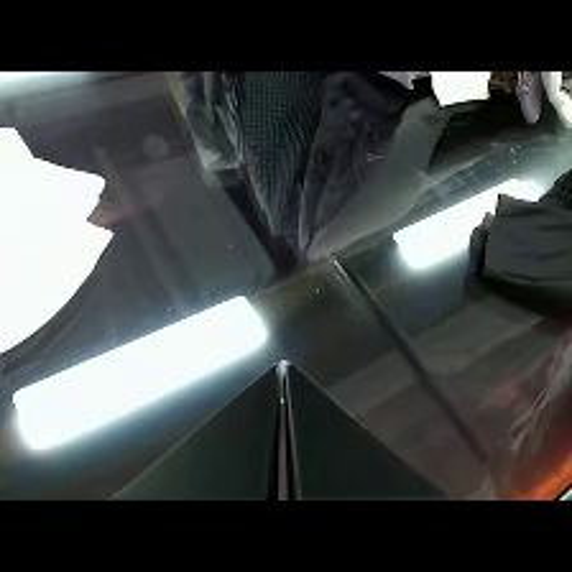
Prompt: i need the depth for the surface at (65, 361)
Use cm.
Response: Roughly 55.2 cm.

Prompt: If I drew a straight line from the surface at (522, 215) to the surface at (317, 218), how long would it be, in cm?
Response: Roughly 27.3 cm.

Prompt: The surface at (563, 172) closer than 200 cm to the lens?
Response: Yep.

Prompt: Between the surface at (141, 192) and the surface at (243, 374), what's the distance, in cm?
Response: Roughly 23.6 cm.

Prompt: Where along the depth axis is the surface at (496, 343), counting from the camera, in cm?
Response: Roughly 68.3 cm.

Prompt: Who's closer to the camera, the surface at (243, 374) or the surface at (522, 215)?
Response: The surface at (243, 374).

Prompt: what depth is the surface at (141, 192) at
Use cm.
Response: Roughly 67.2 cm.

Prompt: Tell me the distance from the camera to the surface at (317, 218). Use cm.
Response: Roughly 71.6 cm.

